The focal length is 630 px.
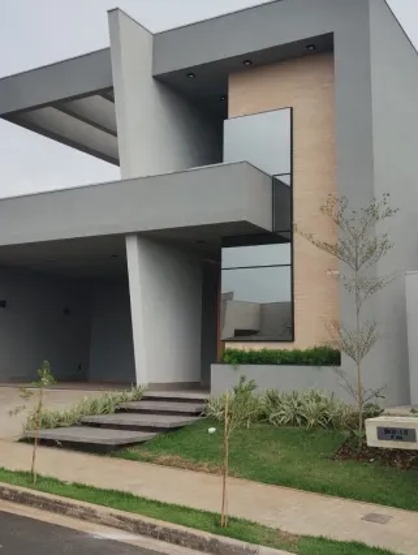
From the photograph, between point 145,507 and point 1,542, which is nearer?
point 1,542

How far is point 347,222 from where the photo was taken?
1313 centimetres

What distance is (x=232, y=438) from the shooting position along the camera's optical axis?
37.2ft

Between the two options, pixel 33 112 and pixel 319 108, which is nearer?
pixel 319 108

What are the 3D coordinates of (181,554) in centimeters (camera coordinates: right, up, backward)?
(-27, -266, -637)

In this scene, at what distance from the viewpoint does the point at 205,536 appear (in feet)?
21.5

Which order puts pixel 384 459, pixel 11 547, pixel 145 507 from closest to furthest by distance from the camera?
pixel 11 547
pixel 145 507
pixel 384 459

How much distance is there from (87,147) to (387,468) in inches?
668

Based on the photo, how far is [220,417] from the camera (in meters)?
12.5

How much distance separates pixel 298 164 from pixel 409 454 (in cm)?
762

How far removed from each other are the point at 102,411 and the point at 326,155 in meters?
7.72

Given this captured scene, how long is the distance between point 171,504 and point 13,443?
16.9 ft

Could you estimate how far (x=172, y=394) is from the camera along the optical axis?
14.7 m

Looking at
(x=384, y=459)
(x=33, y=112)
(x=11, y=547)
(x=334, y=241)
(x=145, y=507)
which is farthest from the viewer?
(x=33, y=112)

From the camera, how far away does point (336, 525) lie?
718 centimetres

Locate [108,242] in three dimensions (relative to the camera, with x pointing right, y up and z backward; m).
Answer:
(-2.73, 0.95, -17.25)

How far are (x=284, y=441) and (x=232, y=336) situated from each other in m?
4.44

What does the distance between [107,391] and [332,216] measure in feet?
23.5

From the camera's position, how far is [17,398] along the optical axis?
55.2 ft

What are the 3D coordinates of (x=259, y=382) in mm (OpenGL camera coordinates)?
(1087, -2232, -13854)

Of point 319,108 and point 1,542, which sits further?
point 319,108

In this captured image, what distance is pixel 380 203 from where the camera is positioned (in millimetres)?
13865

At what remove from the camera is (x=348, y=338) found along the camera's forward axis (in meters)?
13.3
